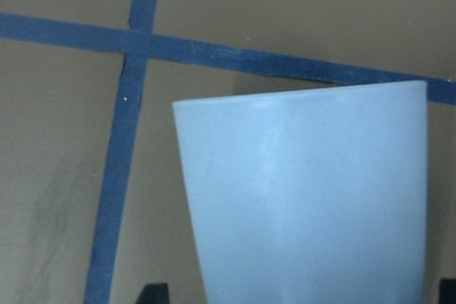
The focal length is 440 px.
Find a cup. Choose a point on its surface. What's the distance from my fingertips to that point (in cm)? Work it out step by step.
Where the fingertips would meet: at (301, 291), depth ≈ 16.0 cm
Cup: at (305, 182), depth ≈ 11.7 cm
Ahead = object depth − fingertip depth = 11.7 − 16.0 = -4.3 cm
Right of the fingertips ≈ -0.2 cm
Down from the fingertips ≈ -4.4 cm
Distance = √(ahead² + right² + down²) = √((-4.3)² + (-0.2)² + (-4.4)²) = 6.2 cm
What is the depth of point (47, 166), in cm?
18.0
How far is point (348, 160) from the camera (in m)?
0.12
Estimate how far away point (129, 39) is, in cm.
18.1
